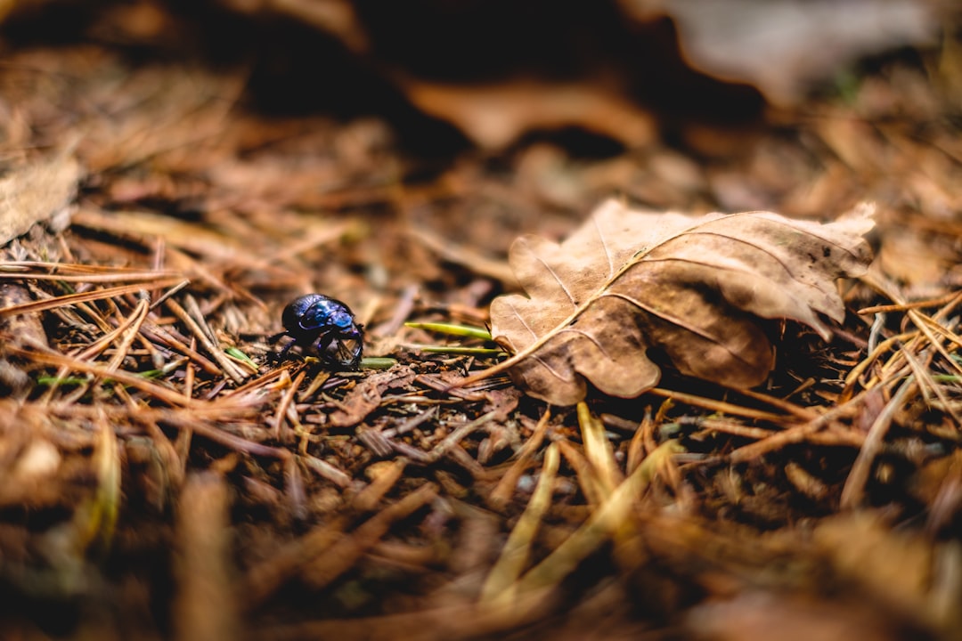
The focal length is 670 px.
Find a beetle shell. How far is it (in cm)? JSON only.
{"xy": [323, 329], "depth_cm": 12.6}
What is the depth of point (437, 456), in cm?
10.0
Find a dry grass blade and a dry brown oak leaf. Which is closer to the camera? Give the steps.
Dry grass blade: pixel (594, 526), depth: about 8.7 cm
Dry brown oak leaf: pixel (668, 298), depth: about 10.7 cm
Comparison: 8.7 < 10.7
Closer: dry grass blade
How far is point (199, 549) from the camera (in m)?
0.08
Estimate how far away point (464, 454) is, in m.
0.10
